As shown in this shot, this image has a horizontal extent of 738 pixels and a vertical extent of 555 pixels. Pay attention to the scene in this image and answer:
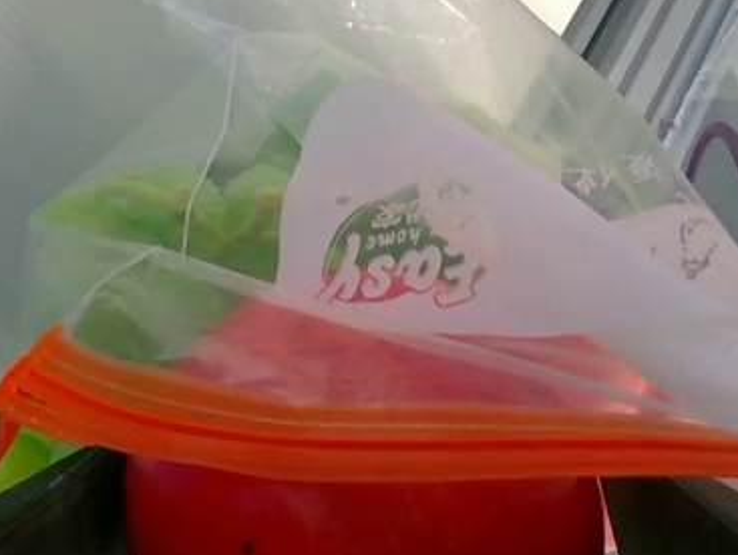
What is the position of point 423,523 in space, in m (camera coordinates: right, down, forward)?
(0.007, 0.032, 0.100)

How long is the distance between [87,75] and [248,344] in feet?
0.532

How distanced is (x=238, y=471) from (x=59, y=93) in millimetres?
177

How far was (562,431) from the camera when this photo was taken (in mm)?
98

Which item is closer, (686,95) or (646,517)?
(646,517)

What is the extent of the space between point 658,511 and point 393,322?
52 mm

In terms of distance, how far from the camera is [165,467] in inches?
4.31

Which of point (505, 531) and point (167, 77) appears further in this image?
point (167, 77)

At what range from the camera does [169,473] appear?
10.9 centimetres

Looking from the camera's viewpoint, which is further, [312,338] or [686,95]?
[686,95]

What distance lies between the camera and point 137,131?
0.253 metres

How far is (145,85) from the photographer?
0.256m

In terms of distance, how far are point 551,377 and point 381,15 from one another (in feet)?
0.783

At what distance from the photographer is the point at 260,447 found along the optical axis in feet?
0.321

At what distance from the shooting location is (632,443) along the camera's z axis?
3.86 inches

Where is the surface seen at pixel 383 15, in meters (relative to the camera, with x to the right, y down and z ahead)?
(0.006, -0.101, 0.315)

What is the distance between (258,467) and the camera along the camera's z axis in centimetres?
9.8
